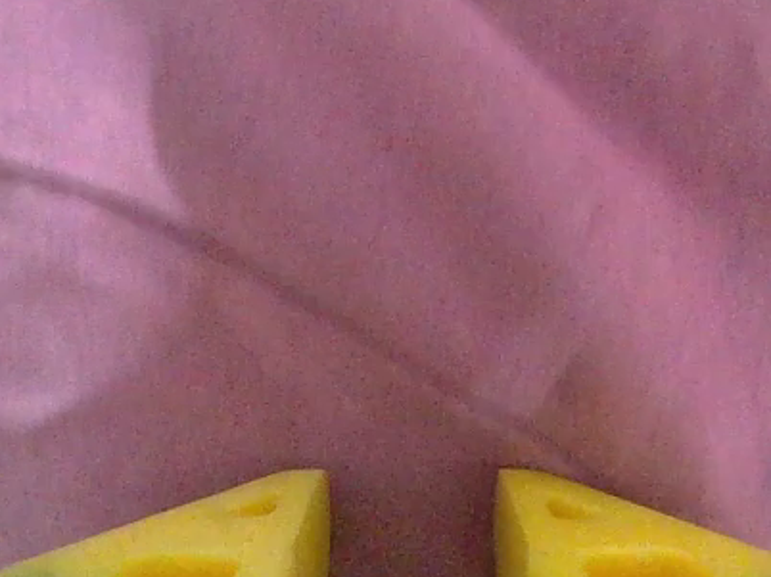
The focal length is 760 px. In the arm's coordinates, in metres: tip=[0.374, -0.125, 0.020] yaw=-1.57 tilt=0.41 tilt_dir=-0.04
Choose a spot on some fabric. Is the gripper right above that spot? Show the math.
Fabric: at (405, 131)
Spot straight below the gripper: (410, 502)
Offset right in the picture: about -0.001 m
Offset up in the picture: about 0.047 m
Picture right, in the arm's axes = (cos(yaw), sin(yaw)) = (cos(-1.57), sin(-1.57)) = (0.001, -1.000)
Picture up, in the arm's axes = (-sin(yaw), cos(yaw)) = (1.000, 0.001)
Move = offset right * picture right + offset up * picture up = -0.001 * (0.001, -1.000) + 0.047 * (1.000, 0.001) = (0.047, 0.001) m
Goal = tip + move = (0.374, -0.125) + (0.047, 0.001) = (0.421, -0.124) m
Length of the move = sqrt(0.047^2 + 0.001^2) = 0.047 m
Lined up (within 0.02 m)? 0.047 >= 0.02, so no
